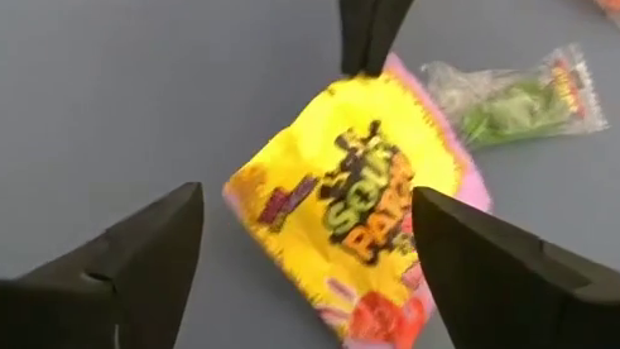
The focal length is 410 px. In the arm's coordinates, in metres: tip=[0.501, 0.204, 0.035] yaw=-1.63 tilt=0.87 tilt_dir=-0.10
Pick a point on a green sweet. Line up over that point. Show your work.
Green sweet: at (517, 95)
Spot straight below the gripper: (313, 198)
Offset right in the image ≈ 0.092 m
Offset up in the image ≈ 0.058 m
Image right, in the arm's axes = (cos(yaw), sin(yaw)) = (cos(-1.63), sin(-1.63)) = (-0.059, -0.998)
Image up, in the arm's axes = (-sin(yaw), cos(yaw)) = (0.998, -0.059)
Move = offset right × image right + offset up × image up = 0.092 × (-0.059, -0.998) + 0.058 × (0.998, -0.059) = (0.052, -0.095) m
New position = tip + move = (0.501, 0.204) + (0.052, -0.095) = (0.553, 0.109) m
Distance to move = √(0.052² + (-0.095)²) = 0.108 m
Lined up already (within 0.02 m)? 0.108 ≥ 0.02, so no
